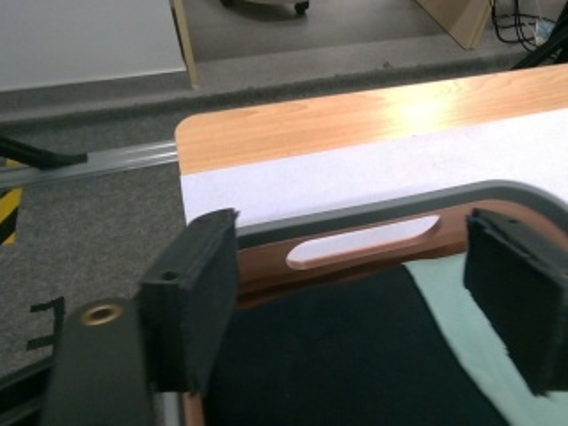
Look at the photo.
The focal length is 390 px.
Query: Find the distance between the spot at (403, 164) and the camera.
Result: The depth is 317 mm.
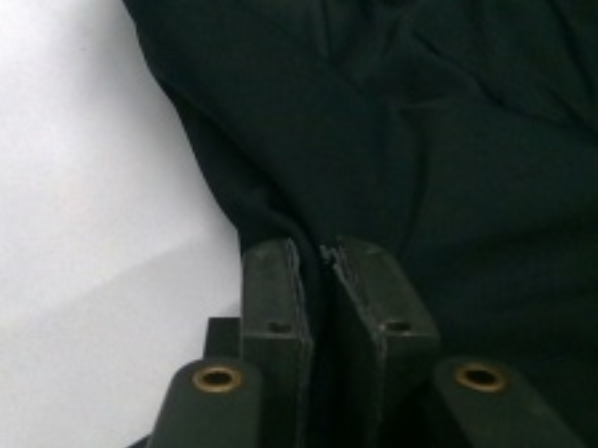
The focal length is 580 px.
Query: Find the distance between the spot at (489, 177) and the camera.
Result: The depth is 121 mm.
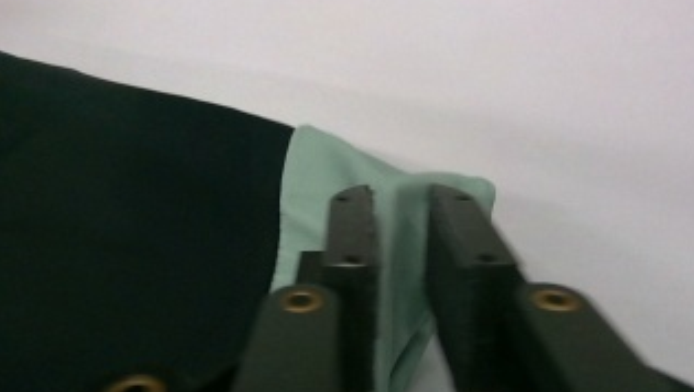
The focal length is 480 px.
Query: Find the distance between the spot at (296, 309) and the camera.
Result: The depth is 70 mm.
